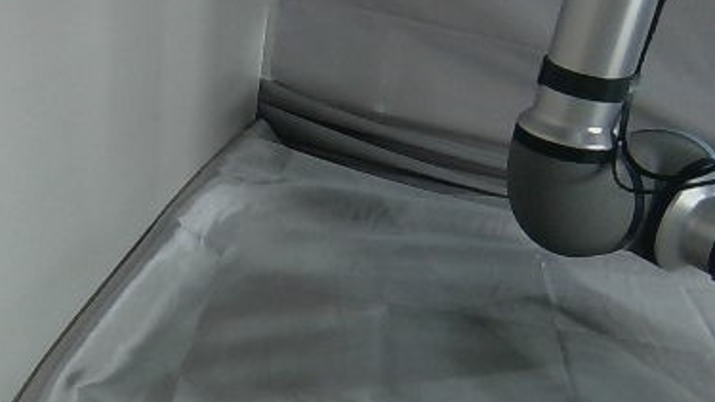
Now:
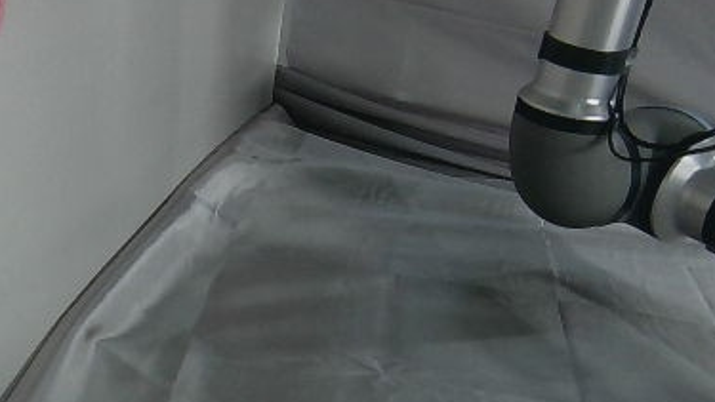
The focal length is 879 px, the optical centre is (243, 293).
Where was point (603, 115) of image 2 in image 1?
[606, 144]
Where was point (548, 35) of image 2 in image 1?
[547, 60]
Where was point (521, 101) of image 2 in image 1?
[520, 129]
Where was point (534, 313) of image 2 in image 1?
[534, 344]
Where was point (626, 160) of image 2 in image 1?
[629, 191]
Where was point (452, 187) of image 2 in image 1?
[443, 207]
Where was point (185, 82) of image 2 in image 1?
[169, 106]
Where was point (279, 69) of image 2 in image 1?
[263, 83]
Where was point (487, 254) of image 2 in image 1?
[482, 279]
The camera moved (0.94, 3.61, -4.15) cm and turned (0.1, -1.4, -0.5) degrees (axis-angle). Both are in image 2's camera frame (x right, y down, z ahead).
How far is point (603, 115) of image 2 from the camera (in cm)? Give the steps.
In image 1: (606, 144)
Lens distortion: small
Corrected for the turn = (606, 144) rotated by (-0.1, 1.4, 0.5) degrees = (633, 147)
Shift in y = 147 - 115 = 32 px
Pixels from centre = 147 - 293 = -146 px
Depth = (focal length · move down - pixels from centre · move ahead) / shift = (879 · 3.61 - (-146) · (-4.15)) / 32 = (3173.19 - 605.9) / 32 = 2567.29 / 32 = 80.2 cm
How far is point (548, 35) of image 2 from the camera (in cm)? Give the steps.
In image 1: (547, 60)
Lens distortion: small
Corrected for the turn = (547, 60) rotated by (-0.1, 1.4, 0.5) degrees = (573, 62)
Shift in y = 62 - 35 = 27 px
Pixels from centre = 62 - 293 = -231 px
Depth = (focal length · move down - pixels from centre · move ahead) / shift = (879 · 3.61 - (-231) · (-4.15)) / 27 = (3173.19 - 958.65) / 27 = 2214.54 / 27 = 82.0 cm
